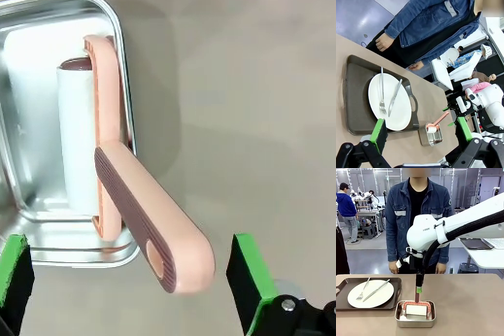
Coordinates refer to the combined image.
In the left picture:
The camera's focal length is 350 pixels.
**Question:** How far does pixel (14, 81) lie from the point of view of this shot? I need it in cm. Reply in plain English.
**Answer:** About 24.5 centimeters from the camera.

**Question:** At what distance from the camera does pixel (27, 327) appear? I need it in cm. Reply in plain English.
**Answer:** The camera is 35.8 centimeters from pixel (27, 327).

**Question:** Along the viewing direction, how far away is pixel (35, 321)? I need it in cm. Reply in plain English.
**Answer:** The camera is 35.1 centimeters from pixel (35, 321).

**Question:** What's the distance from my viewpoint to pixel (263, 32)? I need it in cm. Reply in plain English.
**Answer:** Close to 22.6 centimeters.

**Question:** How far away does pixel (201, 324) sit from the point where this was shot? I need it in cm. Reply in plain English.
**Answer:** It's roughly 33.9 centimeters from the lens.

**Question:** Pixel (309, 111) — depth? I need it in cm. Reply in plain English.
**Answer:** I'd estimate 24.7 centimeters.

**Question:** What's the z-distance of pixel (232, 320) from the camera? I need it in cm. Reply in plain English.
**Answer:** It's about 33.5 centimeters away.

